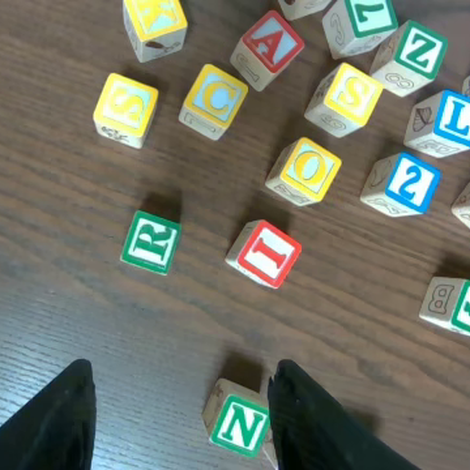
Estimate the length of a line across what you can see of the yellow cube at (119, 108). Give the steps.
True span: about 3.1 cm
Edges: (100, 101), (151, 120)
Apparent span = sqrt((151 - 100)^2 + (120 - 101)^2) = 54 px
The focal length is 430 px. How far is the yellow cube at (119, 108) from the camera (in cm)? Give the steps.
Distance = focal length * true span / apparent span = 430 * 3.1 / 54 = 24.7 cm
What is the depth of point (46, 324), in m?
0.261
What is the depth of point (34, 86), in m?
0.264
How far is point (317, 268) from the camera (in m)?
0.281
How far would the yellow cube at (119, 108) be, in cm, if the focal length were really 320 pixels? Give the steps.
Distance = focal length * true span / apparent span = 320 * 3.1 / 54 = 18.4 cm
